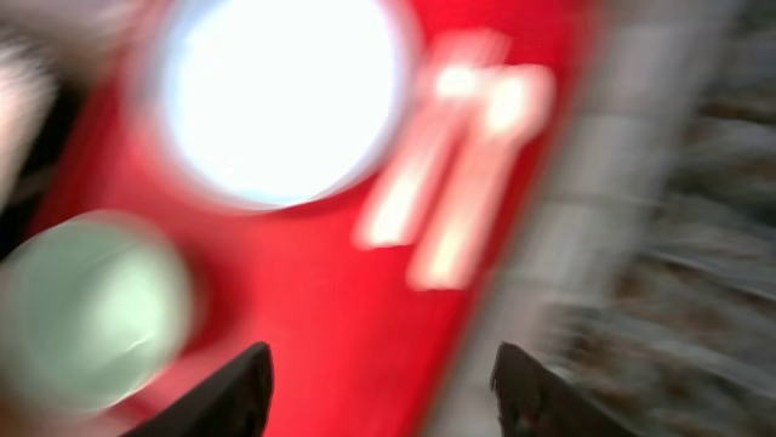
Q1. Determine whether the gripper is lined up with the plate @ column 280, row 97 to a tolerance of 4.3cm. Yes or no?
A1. No.

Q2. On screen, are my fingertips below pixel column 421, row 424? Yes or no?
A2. No.

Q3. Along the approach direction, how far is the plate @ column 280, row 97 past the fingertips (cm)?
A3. About 22.9cm.

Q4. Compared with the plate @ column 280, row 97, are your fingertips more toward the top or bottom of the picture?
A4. Bottom.

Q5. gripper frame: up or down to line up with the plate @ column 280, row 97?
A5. Up.

